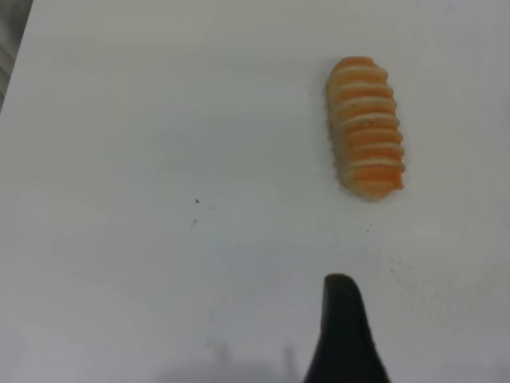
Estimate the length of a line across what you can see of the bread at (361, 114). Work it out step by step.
Real size ≈ 14.9 cm
Endpoints: (350, 56), (379, 199)
Apparent size = √((379 − 350)² + (199 − 56)²) = 146 px
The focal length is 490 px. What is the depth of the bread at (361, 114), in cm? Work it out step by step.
Depth = focal length × real size / apparent size = 490 × 14.9 / 146 = 50.0 cm
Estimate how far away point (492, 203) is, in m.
0.474
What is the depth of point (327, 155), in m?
0.488
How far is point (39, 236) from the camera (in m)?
0.456
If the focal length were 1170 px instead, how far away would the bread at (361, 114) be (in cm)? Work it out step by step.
Depth = focal length × real size / apparent size = 1170 × 14.9 / 146 = 119.4 cm
